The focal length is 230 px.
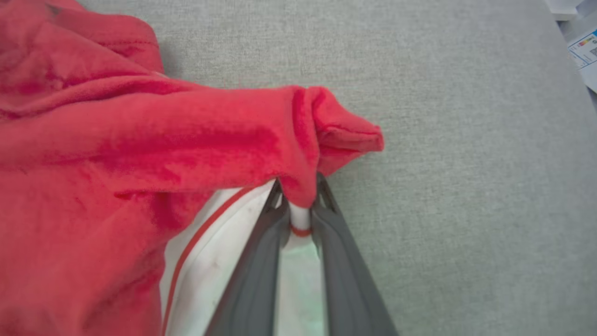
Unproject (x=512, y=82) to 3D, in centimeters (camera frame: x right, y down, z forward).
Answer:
(15.5, -6.0, 15.7)

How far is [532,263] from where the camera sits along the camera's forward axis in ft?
0.427

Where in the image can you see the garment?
[139,140]

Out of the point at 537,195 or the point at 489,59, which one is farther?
the point at 489,59

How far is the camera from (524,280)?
0.421 ft

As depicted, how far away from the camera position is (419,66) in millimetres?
156

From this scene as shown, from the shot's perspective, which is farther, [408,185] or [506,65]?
[506,65]

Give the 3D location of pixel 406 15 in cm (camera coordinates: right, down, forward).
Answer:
(8.2, -11.3, 16.7)

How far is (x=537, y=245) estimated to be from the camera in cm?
13.3

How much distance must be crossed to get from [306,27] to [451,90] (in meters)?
0.109

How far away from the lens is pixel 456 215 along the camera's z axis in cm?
13.4

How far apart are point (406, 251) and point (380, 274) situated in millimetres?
20

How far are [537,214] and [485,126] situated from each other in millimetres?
65

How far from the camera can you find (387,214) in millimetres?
132

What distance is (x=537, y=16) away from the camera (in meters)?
0.176

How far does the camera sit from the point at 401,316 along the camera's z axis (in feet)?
0.399

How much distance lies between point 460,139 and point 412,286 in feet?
0.315
